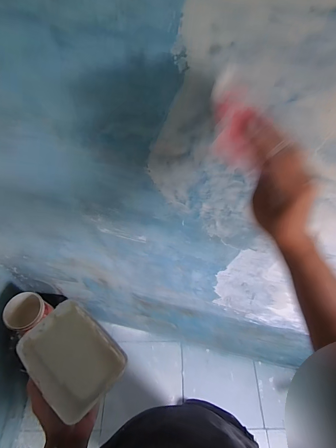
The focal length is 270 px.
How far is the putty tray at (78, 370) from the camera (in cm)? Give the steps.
Edge pixels: (37, 324), (102, 398)
Actual size ≈ 16.6 cm
Size in pixels = √((102 − 37)² + (398 − 324)²) = 98 px
Distance from the camera = focal length × actual size ÷ size in pixels = 270 × 16.6 ÷ 98 = 45.7 cm
